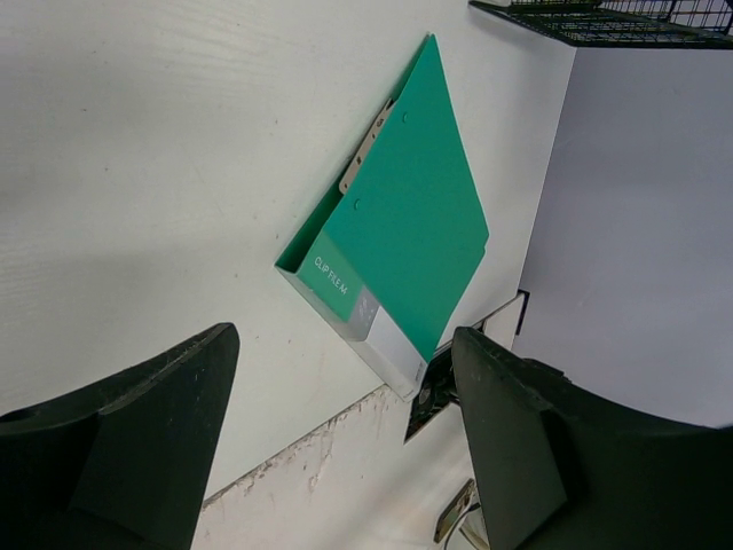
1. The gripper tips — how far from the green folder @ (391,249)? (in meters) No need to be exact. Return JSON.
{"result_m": 0.26}
